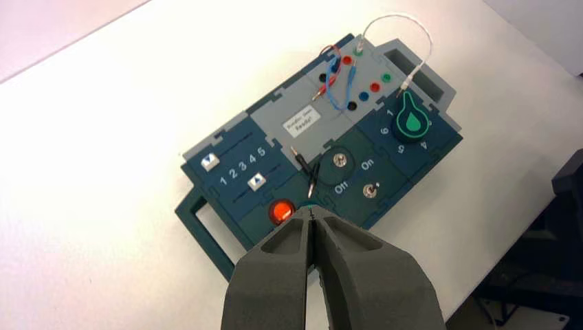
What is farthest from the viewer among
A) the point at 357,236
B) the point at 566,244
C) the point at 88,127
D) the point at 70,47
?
the point at 70,47

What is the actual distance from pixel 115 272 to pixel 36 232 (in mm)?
130

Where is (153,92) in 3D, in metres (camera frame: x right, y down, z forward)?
(-0.225, -0.123, 0.486)

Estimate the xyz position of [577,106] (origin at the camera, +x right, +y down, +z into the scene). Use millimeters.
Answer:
(508, -108, 524)

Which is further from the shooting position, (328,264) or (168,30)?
(168,30)

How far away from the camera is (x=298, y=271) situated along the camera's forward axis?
0.255 ft

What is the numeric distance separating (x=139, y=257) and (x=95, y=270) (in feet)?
0.201

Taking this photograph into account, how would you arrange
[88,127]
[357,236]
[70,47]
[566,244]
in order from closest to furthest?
[357,236] < [566,244] < [88,127] < [70,47]

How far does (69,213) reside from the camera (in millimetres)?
427

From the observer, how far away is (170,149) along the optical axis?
0.462 meters

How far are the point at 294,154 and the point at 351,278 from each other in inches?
12.23

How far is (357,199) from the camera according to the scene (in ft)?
1.219

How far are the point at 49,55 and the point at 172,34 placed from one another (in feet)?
0.662

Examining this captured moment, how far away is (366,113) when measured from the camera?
1.327 feet

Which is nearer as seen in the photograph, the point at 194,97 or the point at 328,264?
the point at 328,264

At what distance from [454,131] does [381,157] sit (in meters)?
0.109

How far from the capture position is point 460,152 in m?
0.487

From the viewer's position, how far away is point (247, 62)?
20.09 inches

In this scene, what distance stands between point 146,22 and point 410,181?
511 mm

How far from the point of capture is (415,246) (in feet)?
1.452

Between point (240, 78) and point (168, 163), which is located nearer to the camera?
point (168, 163)

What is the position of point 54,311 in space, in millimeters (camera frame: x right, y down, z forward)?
(-314, 191, 393)

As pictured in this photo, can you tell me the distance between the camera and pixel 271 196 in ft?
1.202
